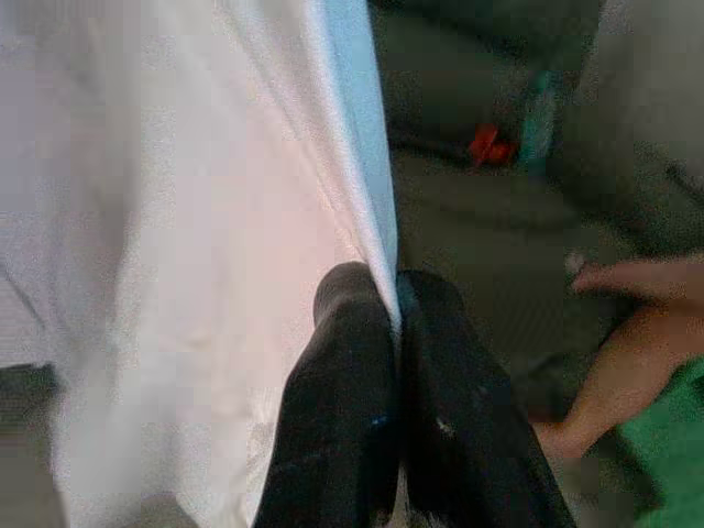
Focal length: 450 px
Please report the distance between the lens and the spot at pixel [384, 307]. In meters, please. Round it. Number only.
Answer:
0.07
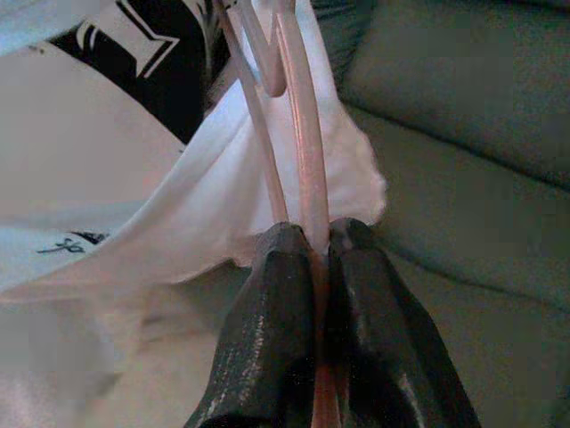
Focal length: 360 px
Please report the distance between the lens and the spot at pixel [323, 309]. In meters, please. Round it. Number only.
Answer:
0.08
